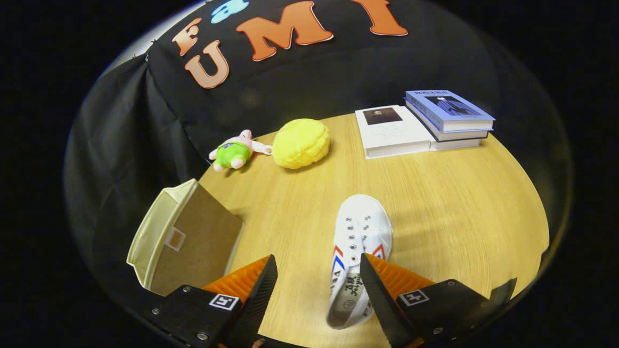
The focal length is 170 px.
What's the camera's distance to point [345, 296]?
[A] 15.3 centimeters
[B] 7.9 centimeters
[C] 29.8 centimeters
A
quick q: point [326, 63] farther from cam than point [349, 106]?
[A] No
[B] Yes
A
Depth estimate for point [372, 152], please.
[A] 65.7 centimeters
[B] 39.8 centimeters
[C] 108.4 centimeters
B
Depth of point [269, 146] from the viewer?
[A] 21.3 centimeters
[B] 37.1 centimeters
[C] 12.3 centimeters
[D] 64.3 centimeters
D
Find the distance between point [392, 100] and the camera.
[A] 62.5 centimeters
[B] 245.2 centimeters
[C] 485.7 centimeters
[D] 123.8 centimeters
A
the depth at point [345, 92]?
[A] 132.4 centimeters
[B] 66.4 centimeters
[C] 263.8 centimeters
B
